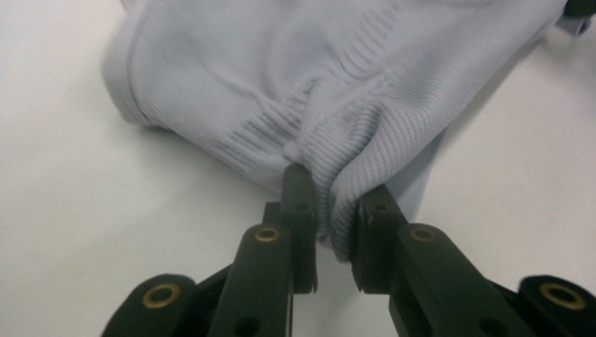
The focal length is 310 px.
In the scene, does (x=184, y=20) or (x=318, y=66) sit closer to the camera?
(x=184, y=20)

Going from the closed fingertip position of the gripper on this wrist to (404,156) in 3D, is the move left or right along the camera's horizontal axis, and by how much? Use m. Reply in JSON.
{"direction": "right", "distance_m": 0.024}

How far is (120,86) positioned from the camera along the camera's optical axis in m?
0.10

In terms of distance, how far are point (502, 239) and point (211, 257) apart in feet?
0.48

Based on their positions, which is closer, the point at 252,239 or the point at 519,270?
the point at 252,239

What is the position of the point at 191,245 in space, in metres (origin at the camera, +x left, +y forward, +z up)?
(0.042, 0.122, -0.031)

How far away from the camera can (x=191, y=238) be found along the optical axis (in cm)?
12.3

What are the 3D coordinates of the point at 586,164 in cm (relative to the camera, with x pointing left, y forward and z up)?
(-19.0, 19.7, 0.2)

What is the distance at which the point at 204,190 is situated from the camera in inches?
5.22

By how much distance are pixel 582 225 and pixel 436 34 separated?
0.14 meters

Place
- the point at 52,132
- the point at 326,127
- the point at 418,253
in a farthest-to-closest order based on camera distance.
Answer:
the point at 52,132 > the point at 326,127 > the point at 418,253

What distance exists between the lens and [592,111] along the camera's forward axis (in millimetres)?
225

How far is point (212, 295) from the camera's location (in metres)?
0.06

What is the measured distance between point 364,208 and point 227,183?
0.07m

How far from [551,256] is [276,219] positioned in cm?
16.2

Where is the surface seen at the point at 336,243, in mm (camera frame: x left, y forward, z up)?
(-12, 93, -23)

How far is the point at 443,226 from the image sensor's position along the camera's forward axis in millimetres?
152

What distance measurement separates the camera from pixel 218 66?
131 mm

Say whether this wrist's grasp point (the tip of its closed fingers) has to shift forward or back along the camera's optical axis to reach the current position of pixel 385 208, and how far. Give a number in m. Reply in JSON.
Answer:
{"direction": "back", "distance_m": 0.032}

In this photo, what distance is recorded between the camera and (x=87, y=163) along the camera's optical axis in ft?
0.41

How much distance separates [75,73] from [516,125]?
256 mm

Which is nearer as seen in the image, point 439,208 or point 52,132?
point 52,132

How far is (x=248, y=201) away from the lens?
13.2 centimetres

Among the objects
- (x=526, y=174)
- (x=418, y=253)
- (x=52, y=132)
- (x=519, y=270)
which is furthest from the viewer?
(x=526, y=174)

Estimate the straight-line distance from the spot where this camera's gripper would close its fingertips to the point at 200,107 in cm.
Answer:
5.5

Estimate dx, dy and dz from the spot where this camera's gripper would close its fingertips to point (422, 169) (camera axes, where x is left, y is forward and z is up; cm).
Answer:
(-5.6, 4.9, 0.6)

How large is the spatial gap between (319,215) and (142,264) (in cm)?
7.1
